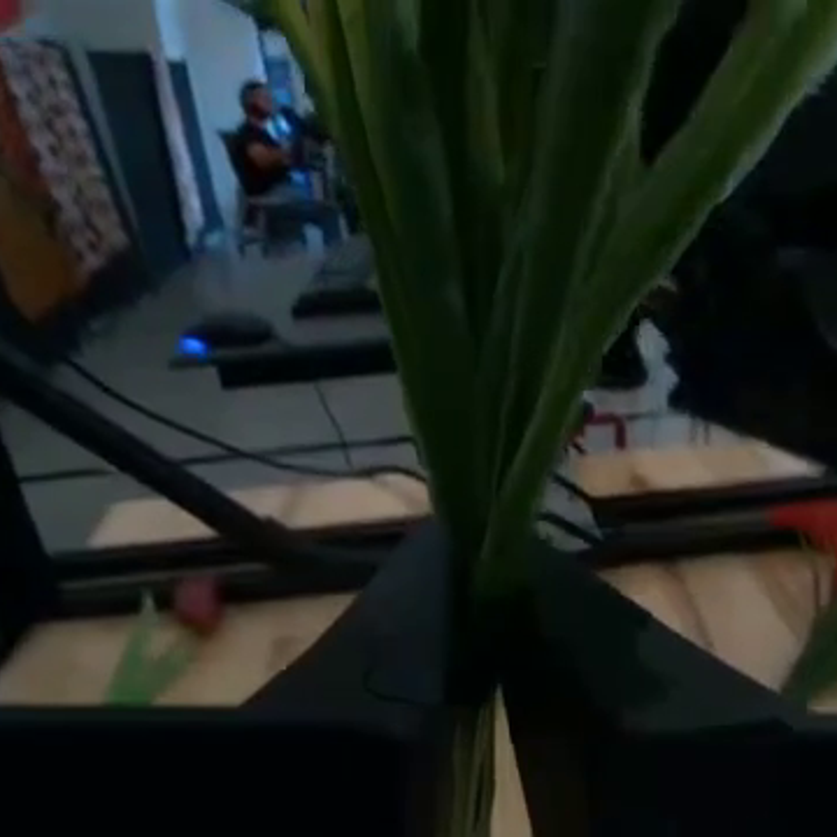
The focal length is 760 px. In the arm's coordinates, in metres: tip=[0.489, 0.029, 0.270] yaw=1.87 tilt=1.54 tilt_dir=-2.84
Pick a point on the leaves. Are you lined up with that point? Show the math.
Leaves: at (503, 210)
Spot straight below the gripper: (477, 552)
Offset right in the picture ≈ 0.007 m
Offset up in the picture ≈ -0.001 m
Picture right, in the arm's axes = (cos(yaw), sin(yaw)) = (cos(1.87), sin(1.87)) = (-0.295, 0.956)
Picture up, in the arm's axes = (-sin(yaw), cos(yaw)) = (-0.956, -0.295)
Move = offset right × picture right + offset up × picture up = 0.007 × (-0.295, 0.956) + (-0.001) × (-0.956, -0.295) = (-0.001, 0.007) m
Goal = tip + move = (0.489, 0.029) + (-0.001, 0.007) = (0.488, 0.036) m
Distance to move = √((-0.001)² + 0.007²) = 0.007 m
Lined up (within 0.02 m)? 0.007 < 0.02, so yes
